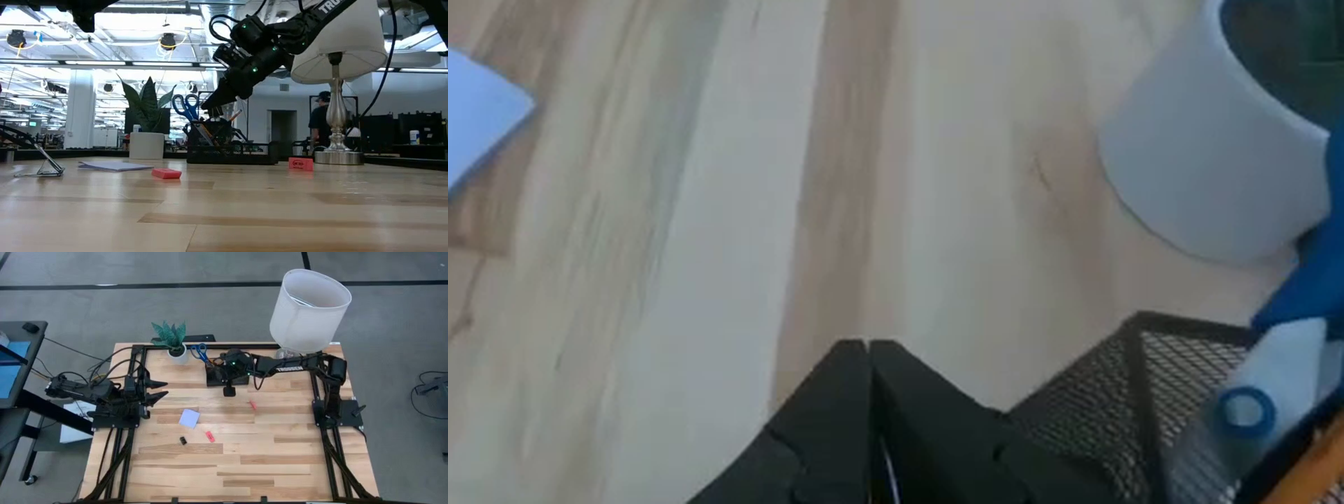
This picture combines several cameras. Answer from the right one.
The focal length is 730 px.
Which one's further back, the spot at (x=1261, y=73) or the organizer seen at (x=1088, y=403)? Use a full sentence. Between the organizer seen at (x=1088, y=403) and the spot at (x=1261, y=73), the one that lies farther from the camera is the spot at (x=1261, y=73).
Which of these two is further from the camera: the spot at (x=899, y=421), the spot at (x=969, y=329)? Use a full sentence. Checking the spot at (x=899, y=421) against the spot at (x=969, y=329), the farther from the camera turns out to be the spot at (x=969, y=329).
The spot at (x=707, y=165) or the spot at (x=910, y=448): which one is farther away from the camera? Use a full sentence. In this photo, of the spot at (x=707, y=165) and the spot at (x=910, y=448), the more distant one is the spot at (x=707, y=165).
